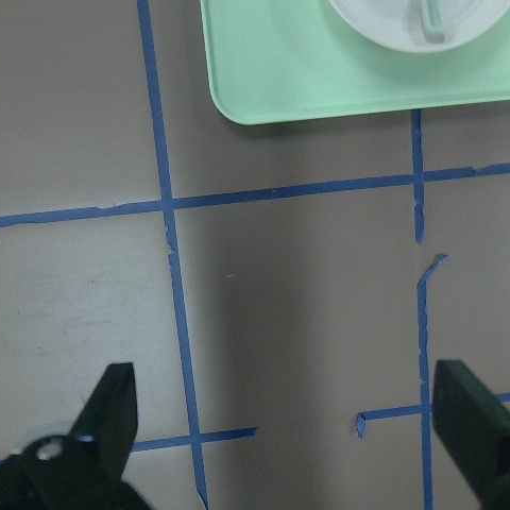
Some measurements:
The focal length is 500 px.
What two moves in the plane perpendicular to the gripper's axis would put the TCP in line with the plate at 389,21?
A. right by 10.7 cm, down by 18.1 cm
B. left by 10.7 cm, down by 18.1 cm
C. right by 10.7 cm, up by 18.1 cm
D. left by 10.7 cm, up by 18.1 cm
C. right by 10.7 cm, up by 18.1 cm
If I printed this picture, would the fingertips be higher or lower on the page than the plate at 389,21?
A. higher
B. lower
B. lower
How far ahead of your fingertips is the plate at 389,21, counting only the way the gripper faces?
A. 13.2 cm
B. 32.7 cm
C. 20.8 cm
B. 32.7 cm
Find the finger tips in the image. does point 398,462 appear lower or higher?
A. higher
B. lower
B. lower
